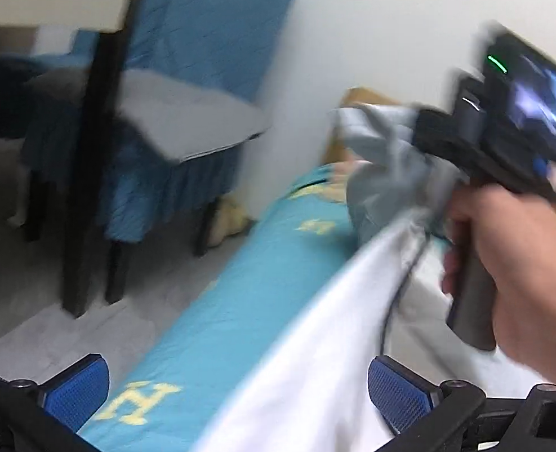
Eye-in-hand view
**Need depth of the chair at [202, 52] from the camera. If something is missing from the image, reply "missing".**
It's about 1016 millimeters away.

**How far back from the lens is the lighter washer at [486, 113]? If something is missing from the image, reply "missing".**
missing

